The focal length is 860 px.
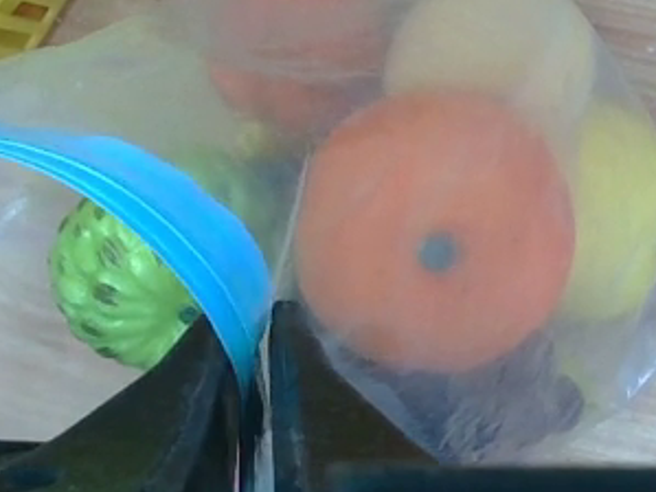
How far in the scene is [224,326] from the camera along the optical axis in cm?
12.4

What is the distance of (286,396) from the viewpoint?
10.1cm

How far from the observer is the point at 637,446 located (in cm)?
35.6

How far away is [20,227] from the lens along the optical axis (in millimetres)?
408

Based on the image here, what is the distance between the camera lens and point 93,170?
0.409ft

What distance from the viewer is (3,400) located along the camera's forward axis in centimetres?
41.3

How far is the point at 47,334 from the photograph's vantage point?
1.335 ft

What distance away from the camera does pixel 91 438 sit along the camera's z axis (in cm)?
8.6

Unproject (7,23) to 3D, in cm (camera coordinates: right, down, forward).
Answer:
(-13.7, -9.5, 35.5)

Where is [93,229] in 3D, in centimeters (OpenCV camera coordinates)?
(-6.8, -0.5, 24.4)

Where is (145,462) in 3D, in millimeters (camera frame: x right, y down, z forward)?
(-17, 20, 81)

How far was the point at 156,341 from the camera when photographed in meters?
0.257
